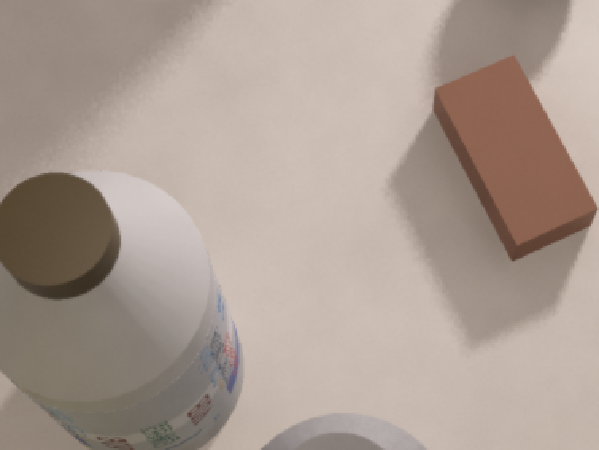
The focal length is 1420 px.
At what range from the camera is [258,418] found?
0.51 m

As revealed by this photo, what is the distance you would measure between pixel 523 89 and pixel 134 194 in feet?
0.59

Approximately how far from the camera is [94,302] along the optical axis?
381mm

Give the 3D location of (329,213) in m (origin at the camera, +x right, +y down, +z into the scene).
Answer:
(0.011, -0.004, 0.534)

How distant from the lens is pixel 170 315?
39.8cm

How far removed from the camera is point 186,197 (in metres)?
0.54

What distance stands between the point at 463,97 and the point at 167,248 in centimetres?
16.7

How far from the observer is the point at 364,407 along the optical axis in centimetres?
51.0

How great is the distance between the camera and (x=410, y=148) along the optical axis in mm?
540

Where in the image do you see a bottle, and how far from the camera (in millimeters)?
(107, 315), 384 millimeters

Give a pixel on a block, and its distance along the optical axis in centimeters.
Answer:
(513, 158), 51.6 centimeters

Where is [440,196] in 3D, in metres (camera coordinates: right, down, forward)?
(0.053, -0.011, 0.534)

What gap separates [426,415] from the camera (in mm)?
507

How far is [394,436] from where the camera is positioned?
37.1cm
